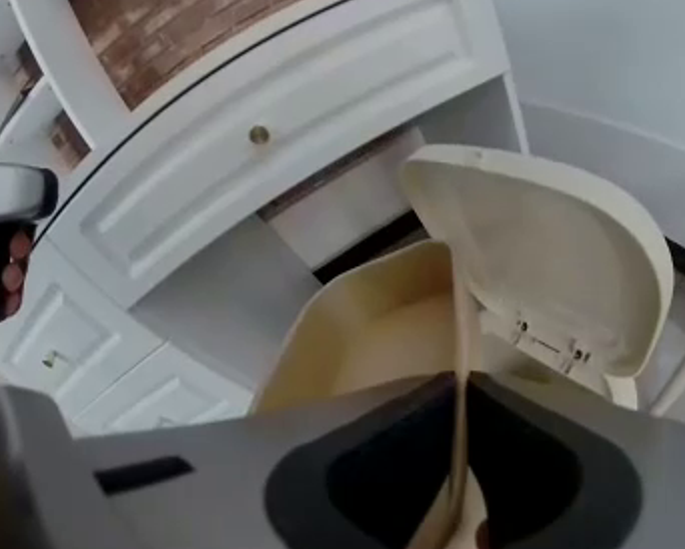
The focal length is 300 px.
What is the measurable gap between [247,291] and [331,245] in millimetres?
434

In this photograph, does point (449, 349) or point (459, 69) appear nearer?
point (449, 349)

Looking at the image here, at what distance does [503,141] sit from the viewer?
0.398m

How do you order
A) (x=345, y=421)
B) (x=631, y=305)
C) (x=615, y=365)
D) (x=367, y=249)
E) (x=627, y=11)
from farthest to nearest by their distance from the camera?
(x=367, y=249), (x=627, y=11), (x=615, y=365), (x=631, y=305), (x=345, y=421)

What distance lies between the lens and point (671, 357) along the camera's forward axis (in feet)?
1.269

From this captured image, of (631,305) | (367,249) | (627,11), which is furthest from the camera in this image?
(367,249)

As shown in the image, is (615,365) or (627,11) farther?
(627,11)

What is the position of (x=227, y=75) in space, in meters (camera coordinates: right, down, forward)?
(-0.126, -0.184, 0.271)

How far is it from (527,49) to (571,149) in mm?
318

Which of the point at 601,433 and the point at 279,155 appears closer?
the point at 601,433

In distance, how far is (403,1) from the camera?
0.235 meters

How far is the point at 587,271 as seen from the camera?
137 mm

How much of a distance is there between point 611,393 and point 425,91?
0.379m

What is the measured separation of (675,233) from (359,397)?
0.793 meters

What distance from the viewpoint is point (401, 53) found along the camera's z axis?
27.3cm

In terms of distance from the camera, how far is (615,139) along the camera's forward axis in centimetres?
44.7

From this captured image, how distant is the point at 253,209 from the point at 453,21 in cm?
31.4

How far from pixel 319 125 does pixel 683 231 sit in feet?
2.507

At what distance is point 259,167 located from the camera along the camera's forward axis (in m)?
0.333

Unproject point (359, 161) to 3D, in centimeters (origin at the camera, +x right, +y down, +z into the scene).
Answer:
(3.9, -34.8, 91.8)

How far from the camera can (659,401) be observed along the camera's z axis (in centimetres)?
28.0

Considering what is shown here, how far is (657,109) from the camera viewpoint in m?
0.301

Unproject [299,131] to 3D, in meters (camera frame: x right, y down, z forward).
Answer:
(-0.053, -0.149, 0.316)
